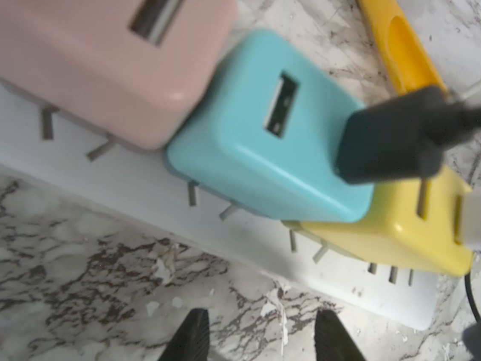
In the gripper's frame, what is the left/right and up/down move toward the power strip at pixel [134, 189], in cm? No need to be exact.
left 4 cm, then up 4 cm
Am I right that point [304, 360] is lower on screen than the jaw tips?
yes
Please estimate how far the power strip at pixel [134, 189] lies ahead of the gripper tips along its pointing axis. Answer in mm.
8 mm
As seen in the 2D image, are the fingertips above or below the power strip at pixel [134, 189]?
below
